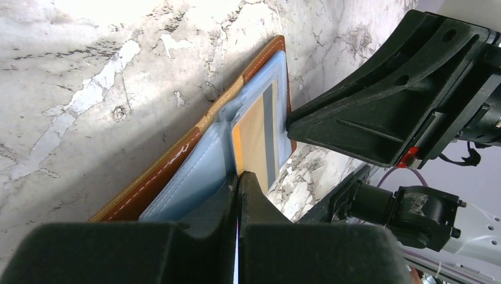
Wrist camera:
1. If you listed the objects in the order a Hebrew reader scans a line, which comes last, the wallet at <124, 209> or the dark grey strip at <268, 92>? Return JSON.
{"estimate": "the wallet"}
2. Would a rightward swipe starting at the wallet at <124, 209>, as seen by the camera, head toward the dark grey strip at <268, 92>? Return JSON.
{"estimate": "yes"}
